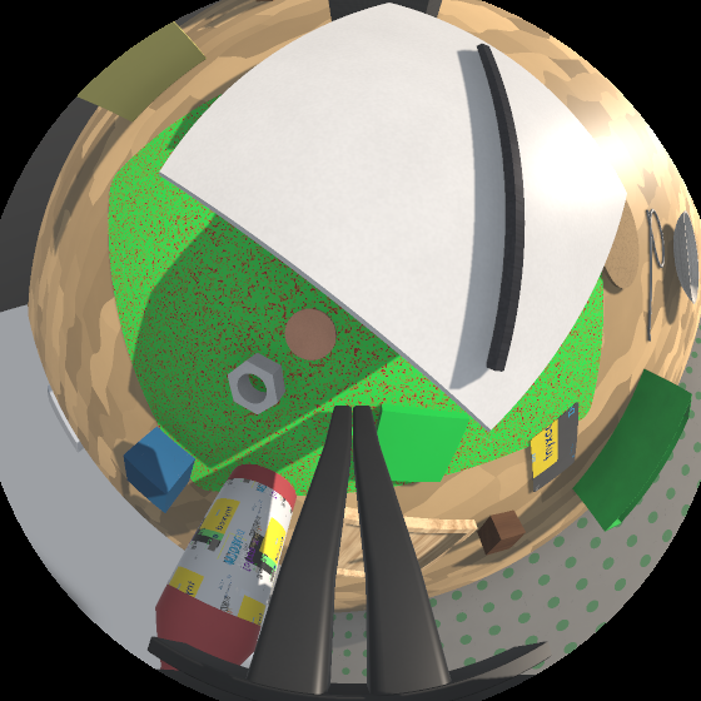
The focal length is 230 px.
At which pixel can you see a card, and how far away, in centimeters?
(555, 447), 12.8 centimeters

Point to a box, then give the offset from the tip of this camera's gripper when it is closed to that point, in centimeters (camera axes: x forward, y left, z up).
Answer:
(411, 193), offset (-8.9, -0.8, 5.7)

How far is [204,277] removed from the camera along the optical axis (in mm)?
106

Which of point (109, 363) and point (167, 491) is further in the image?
point (109, 363)

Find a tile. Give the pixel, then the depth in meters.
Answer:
(418, 441), 0.118 meters

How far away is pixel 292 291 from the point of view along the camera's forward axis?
10.7 centimetres

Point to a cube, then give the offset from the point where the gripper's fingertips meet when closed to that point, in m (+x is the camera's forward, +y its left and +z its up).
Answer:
[158,468], offset (-0.005, 0.141, -0.053)

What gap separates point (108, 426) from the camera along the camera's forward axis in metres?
0.153

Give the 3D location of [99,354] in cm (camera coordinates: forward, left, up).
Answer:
(12.7, 23.7, -0.4)

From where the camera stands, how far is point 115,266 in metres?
0.103

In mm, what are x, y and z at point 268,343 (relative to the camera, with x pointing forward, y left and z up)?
(114, 42, 4)

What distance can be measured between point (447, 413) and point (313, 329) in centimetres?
8.4

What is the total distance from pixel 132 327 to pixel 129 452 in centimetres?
9.2

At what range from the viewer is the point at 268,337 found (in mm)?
113

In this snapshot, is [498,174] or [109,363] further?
[109,363]

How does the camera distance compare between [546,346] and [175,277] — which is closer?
[546,346]

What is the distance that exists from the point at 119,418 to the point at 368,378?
25.3cm

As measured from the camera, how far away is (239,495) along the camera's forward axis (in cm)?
11.1

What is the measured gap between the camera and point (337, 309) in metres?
0.108

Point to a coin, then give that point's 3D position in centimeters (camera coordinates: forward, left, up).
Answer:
[311,334], at (11.0, 1.9, 0.7)

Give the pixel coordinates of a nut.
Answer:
(249, 392)

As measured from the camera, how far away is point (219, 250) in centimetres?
10.2

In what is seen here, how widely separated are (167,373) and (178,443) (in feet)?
0.209
